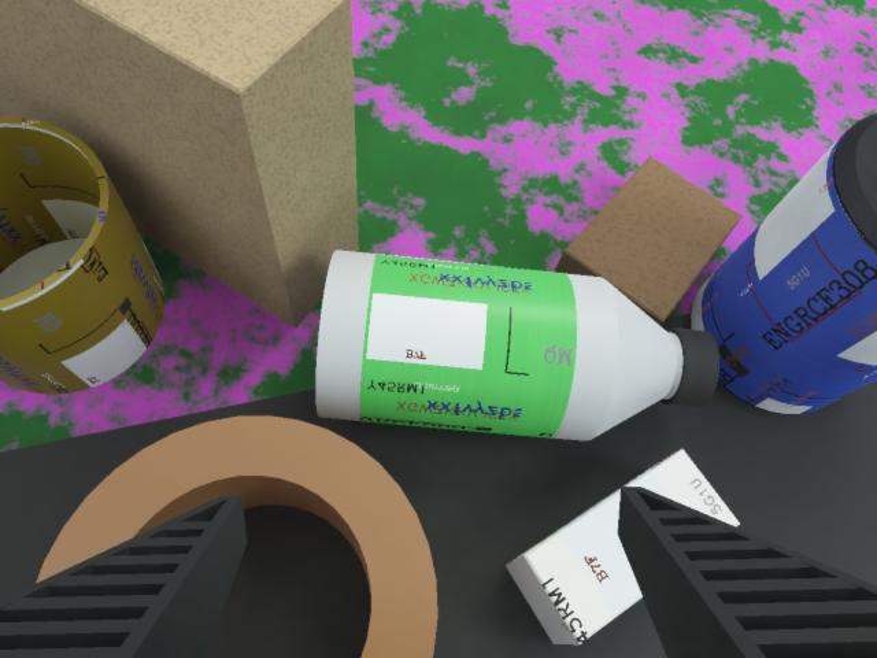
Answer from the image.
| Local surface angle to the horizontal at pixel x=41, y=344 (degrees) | 89 |
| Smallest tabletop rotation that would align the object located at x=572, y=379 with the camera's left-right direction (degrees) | 4 |
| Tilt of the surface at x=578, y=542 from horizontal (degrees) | 0 |
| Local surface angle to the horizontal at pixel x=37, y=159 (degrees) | 90 |
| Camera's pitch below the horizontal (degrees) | 63 |
